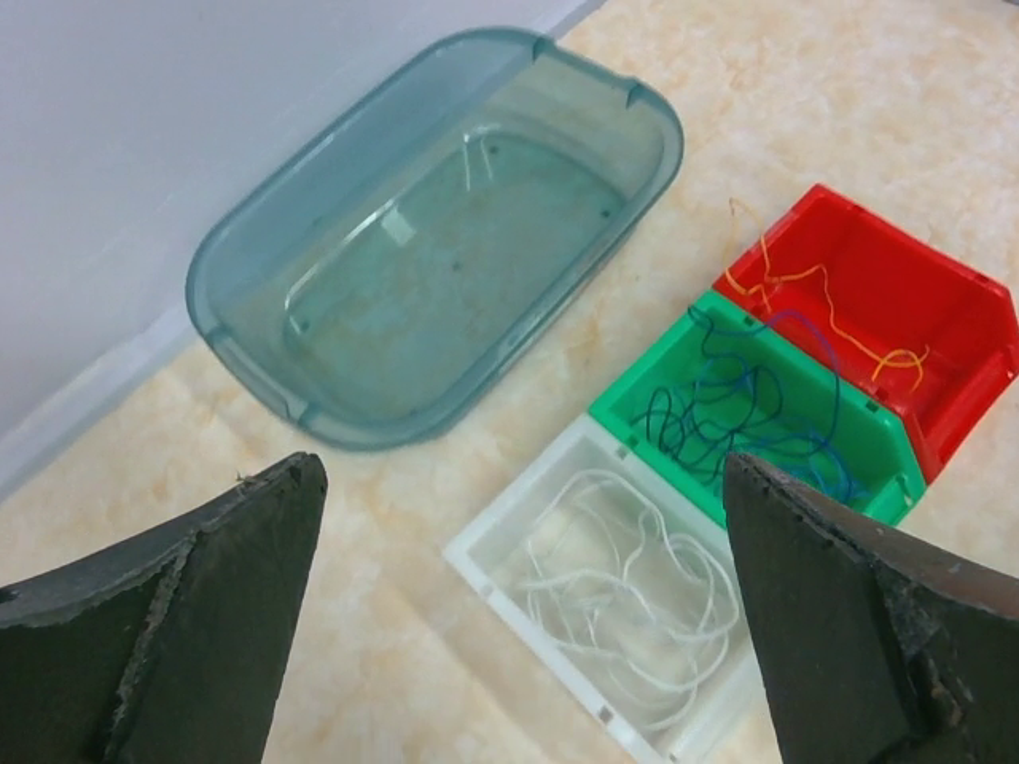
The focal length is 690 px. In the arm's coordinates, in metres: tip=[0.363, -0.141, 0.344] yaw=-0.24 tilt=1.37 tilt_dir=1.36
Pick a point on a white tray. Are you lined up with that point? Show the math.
White tray: pixel (586, 460)
Where the gripper would land if lowered vertically: (605, 658)
Offset right in the image: about -0.001 m
Offset up in the image: about 0.106 m
Image right, in the arm's axes = (cos(yaw), sin(yaw)) = (cos(-0.24), sin(-0.24)) = (0.971, -0.238)
Image up, in the arm's axes = (-sin(yaw), cos(yaw)) = (0.238, 0.971)
Move = offset right * image right + offset up * image up = -0.001 * (0.971, -0.238) + 0.106 * (0.238, 0.971) = (0.024, 0.103) m
Target = tip + move = (0.363, -0.141) + (0.024, 0.103) = (0.387, -0.038) m
Length of the move = sqrt(0.024^2 + 0.103^2) = 0.106 m
Lined up (within 0.02 m)? 0.106 >= 0.02, so no
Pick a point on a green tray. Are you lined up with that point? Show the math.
Green tray: pixel (873, 446)
Where the gripper would land if lowered vertically: (605, 658)
Offset right in the image: about 0.171 m
Offset up in the image: about 0.111 m
Image right, in the arm's axes = (cos(yaw), sin(yaw)) = (cos(-0.24), sin(-0.24)) = (0.971, -0.238)
Image up, in the arm's axes = (-sin(yaw), cos(yaw)) = (0.238, 0.971)
Move = offset right * image right + offset up * image up = 0.171 * (0.971, -0.238) + 0.111 * (0.238, 0.971) = (0.192, 0.067) m
Target = tip + move = (0.363, -0.141) + (0.192, 0.067) = (0.555, -0.074) m
Length of the move = sqrt(0.192^2 + 0.067^2) = 0.203 m
Lined up (within 0.02 m)? 0.203 >= 0.02, so no
